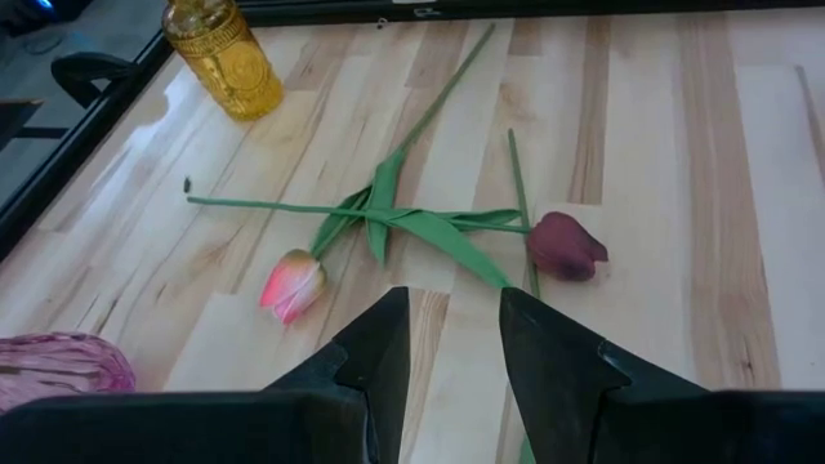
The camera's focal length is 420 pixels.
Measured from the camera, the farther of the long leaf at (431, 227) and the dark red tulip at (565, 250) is the long leaf.
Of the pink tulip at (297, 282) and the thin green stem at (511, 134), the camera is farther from the thin green stem.
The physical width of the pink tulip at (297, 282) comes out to 4.1 cm.
